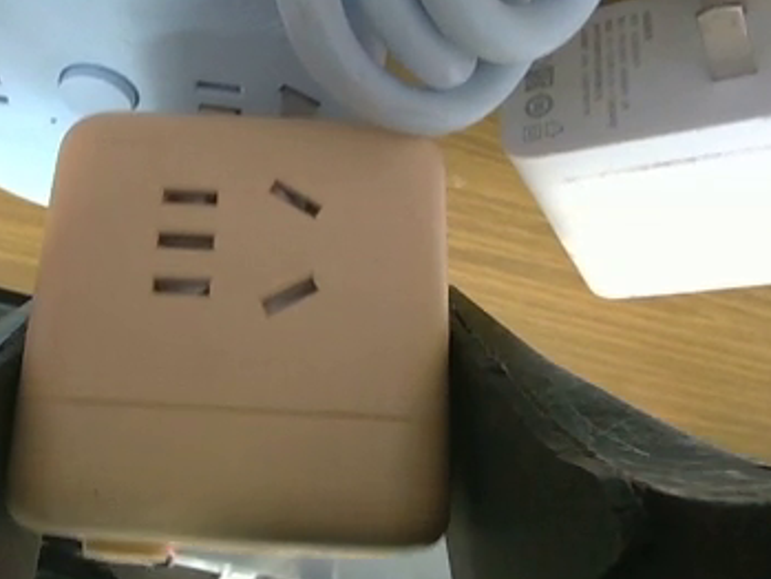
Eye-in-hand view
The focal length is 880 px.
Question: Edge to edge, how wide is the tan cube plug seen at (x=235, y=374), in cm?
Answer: 5.5 centimetres

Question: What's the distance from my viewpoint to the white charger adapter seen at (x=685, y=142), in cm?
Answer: 14.1 centimetres

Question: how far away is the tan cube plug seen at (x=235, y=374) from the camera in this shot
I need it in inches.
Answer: 4.5 inches

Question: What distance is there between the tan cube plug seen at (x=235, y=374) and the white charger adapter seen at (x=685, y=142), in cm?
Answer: 8.3 centimetres

